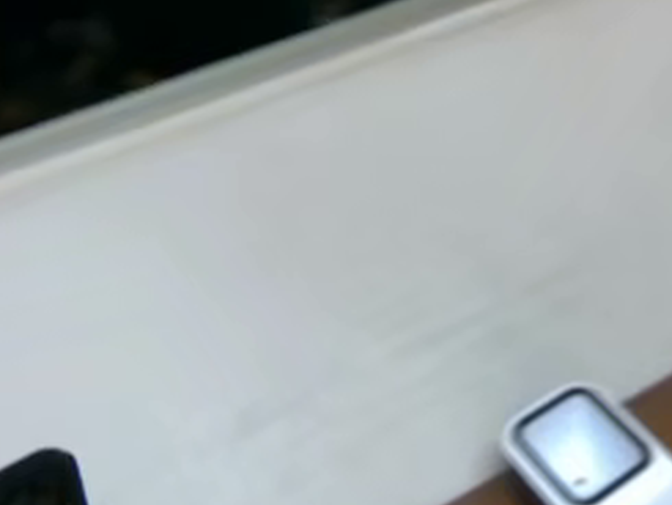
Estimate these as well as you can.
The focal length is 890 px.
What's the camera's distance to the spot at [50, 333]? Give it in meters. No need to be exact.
Its depth is about 0.60 m.
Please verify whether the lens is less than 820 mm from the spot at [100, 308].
Yes.
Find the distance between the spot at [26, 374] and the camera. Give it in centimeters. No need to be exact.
Roughly 60 cm.
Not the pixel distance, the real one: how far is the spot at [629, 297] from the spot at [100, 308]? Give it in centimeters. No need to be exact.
Straight line: 41 cm.
